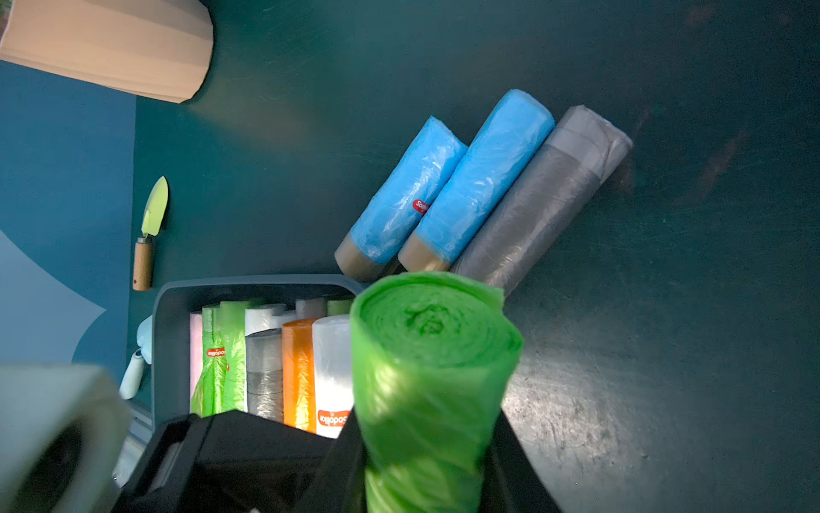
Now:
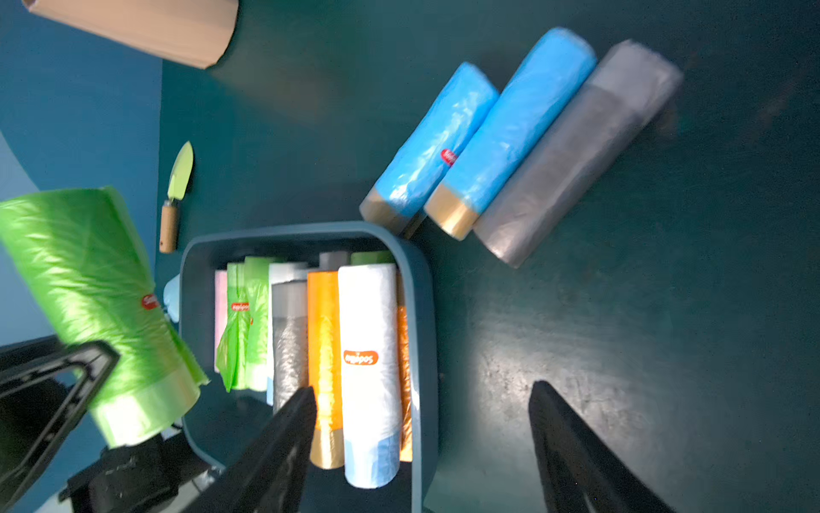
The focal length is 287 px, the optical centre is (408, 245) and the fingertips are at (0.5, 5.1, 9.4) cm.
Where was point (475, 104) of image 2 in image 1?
[444, 158]
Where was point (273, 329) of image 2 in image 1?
[249, 383]
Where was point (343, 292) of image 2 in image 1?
[317, 349]
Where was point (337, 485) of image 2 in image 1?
out of view
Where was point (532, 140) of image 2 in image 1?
[498, 195]
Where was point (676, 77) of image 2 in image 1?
[627, 141]
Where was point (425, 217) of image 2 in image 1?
[398, 265]
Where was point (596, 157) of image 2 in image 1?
[558, 214]
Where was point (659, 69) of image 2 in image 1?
[611, 134]
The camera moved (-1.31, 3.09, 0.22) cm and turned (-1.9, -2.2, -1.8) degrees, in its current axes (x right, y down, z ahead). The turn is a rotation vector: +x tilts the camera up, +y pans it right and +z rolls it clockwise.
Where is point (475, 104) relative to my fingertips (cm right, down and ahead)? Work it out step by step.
Same point in image 1: (444, 158)
Lens distortion: small, but non-square pixels can throw off triangulation
Estimated depth ~ 22.8 cm
Right of the camera ~ 5.3 cm
Down from the camera ~ -10.3 cm
Offset = (right, down, depth) - fingertips = (5.3, -10.3, 22.8) - (0.5, 5.1, 9.4) = (4.8, -15.4, 13.4) cm
If I closed now, would that point be between the fingertips? no
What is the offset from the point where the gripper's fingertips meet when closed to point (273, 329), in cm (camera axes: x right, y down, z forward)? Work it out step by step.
Same point in image 1: (249, 383)
Lens distortion: small, but non-square pixels can throw off triangulation
Estimated depth ~ 26.7 cm
Right of the camera ~ -12.5 cm
Down from the camera ~ 7.3 cm
Offset = (right, down, depth) - fingertips = (-12.5, 7.3, 26.7) - (0.5, 5.1, 9.4) = (-13.0, 2.2, 17.3) cm
If I closed now, would that point be between the fingertips? no
